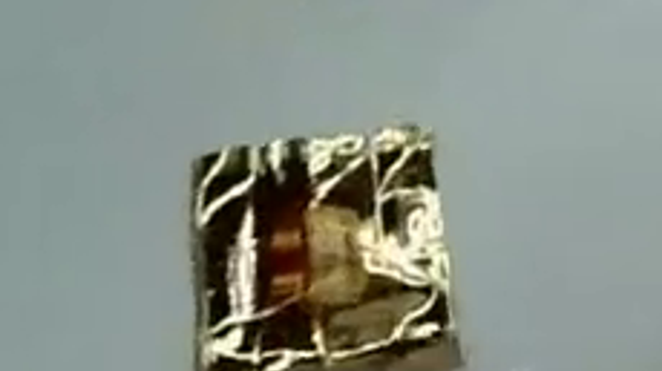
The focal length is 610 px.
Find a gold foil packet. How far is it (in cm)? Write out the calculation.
Position in the image: (315, 228)
Opposite edges: (196, 275), (448, 247)
Size in pixels = sqrt((448 - 196)^2 + (275 - 247)^2) = 254 px
Real size: about 6.3 cm
Distance from the camera = focal length * real size / size in pixels = 610 * 6.3 / 254 = 15.1 cm
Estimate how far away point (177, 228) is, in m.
0.149
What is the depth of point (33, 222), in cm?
15.2
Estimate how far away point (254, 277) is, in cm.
14.5
